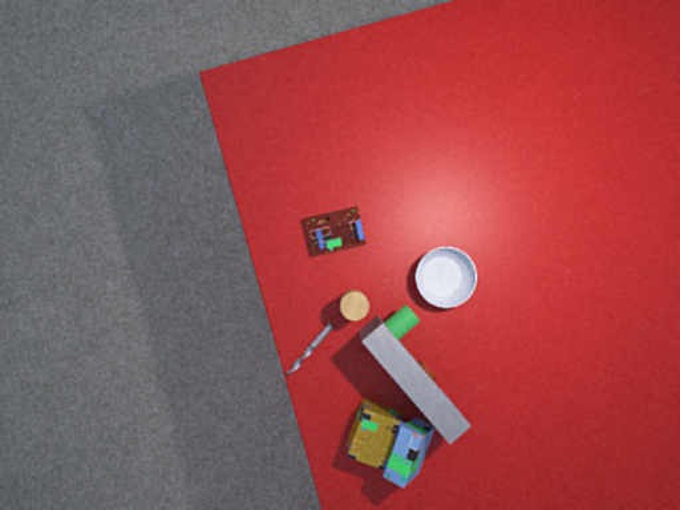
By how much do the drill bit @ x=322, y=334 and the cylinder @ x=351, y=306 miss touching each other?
2.5 centimetres.
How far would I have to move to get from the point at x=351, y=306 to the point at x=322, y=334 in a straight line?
7.7 centimetres.
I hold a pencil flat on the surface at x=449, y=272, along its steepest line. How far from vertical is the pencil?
90 degrees.
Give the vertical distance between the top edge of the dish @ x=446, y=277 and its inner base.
3.0 centimetres.
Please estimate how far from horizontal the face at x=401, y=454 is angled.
26 degrees.
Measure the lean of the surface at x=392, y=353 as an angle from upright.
90 degrees.
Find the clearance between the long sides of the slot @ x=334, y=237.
2.7 centimetres.
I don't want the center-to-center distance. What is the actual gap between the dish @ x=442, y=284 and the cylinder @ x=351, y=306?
7.1 centimetres.
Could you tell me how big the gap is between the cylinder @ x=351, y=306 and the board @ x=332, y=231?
5.8 centimetres.
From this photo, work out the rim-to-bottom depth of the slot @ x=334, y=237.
0.8 centimetres.
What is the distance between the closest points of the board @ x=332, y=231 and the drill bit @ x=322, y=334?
9.6 centimetres.
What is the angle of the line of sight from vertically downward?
1 degree.
